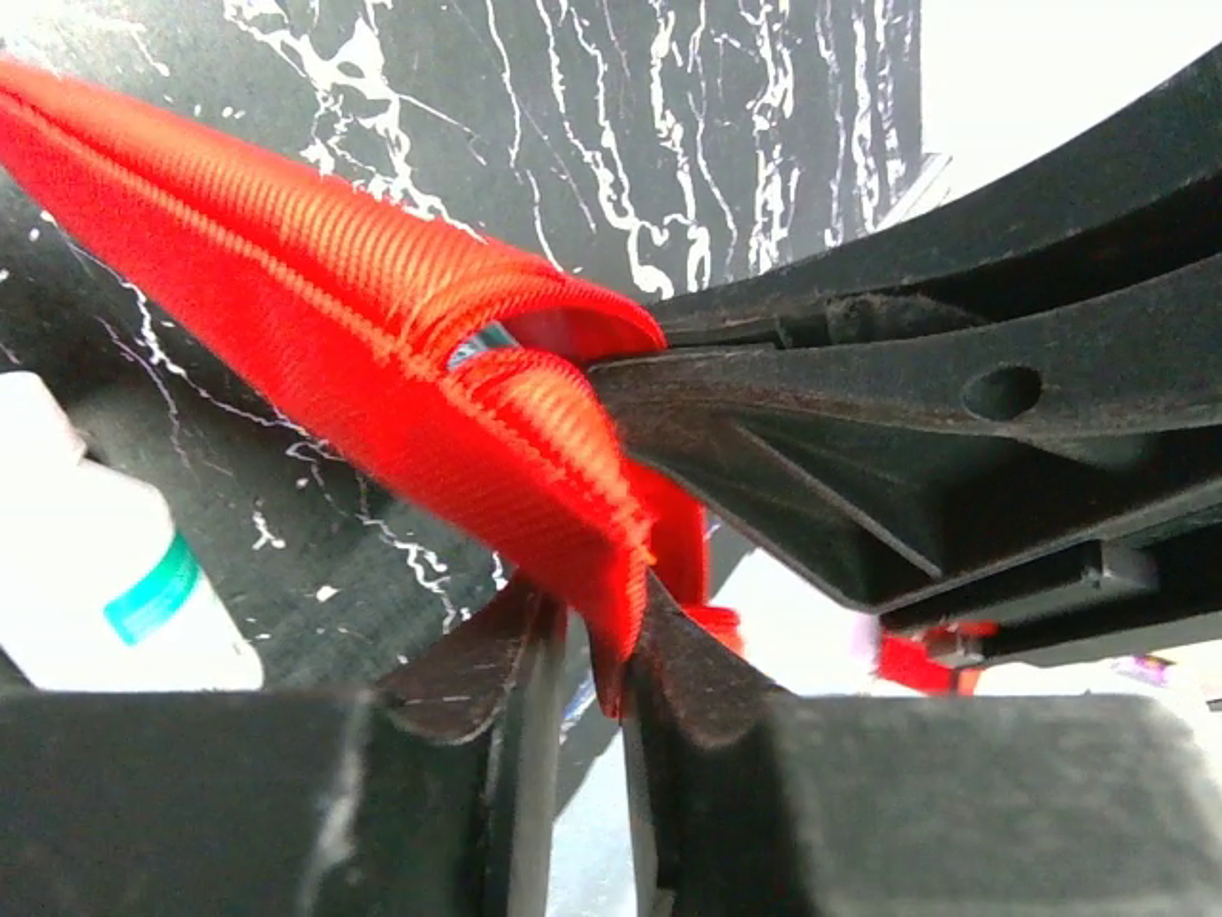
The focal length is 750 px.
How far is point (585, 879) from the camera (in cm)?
45.6
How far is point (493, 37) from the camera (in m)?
0.265
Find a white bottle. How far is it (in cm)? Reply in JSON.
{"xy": [111, 606], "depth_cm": 16.6}
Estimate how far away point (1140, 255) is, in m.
0.102
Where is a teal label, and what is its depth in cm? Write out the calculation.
Pixel: (149, 602)
Edge pixels: (117, 633), (192, 556)
Size in the image = √((192 - 117)² + (633 - 556)²) = 107 px
Actual size ≈ 2.5 cm
Depth = focal length · actual size / size in the image = 750 · 2.5 / 107 = 17.5 cm
